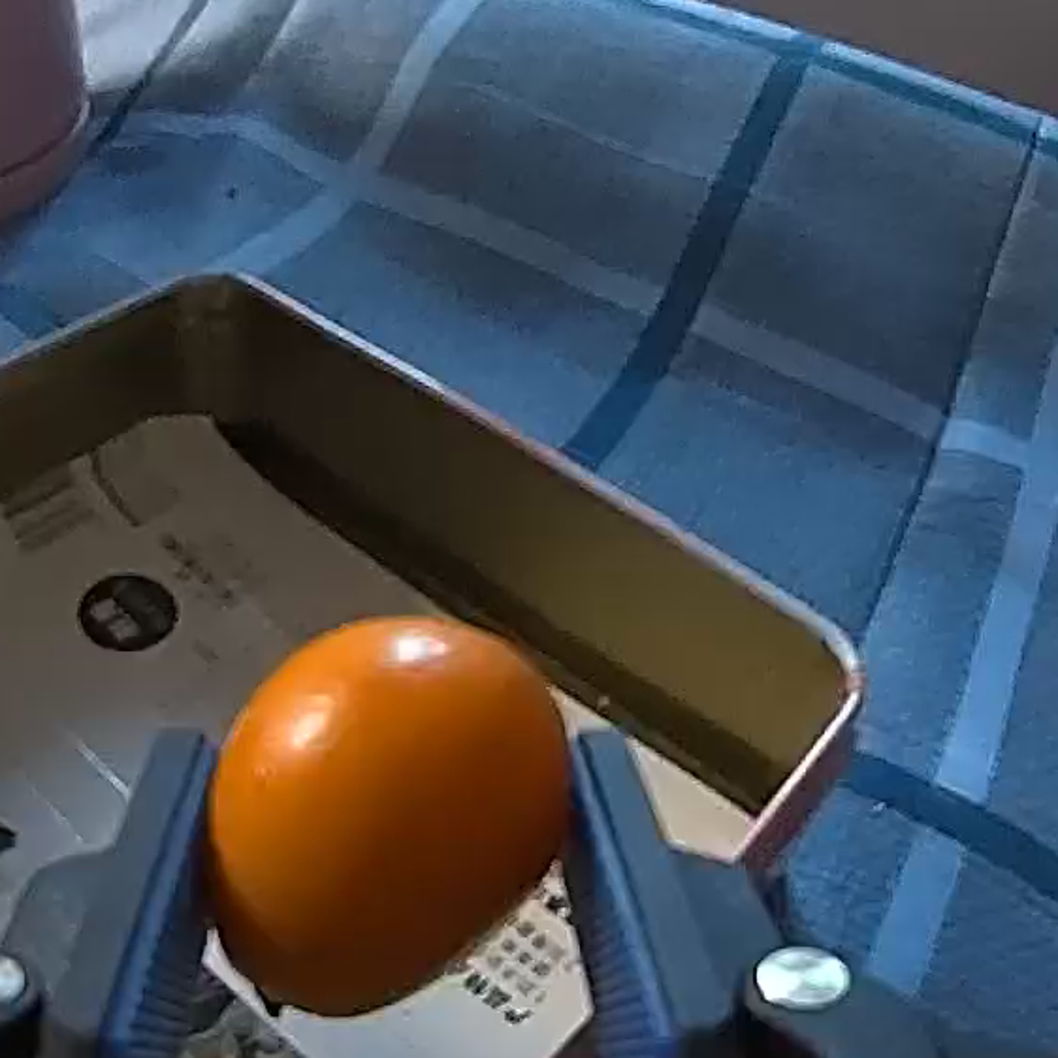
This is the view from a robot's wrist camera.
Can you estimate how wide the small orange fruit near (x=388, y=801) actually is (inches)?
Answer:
1.5
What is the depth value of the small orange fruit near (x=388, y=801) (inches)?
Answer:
3.8
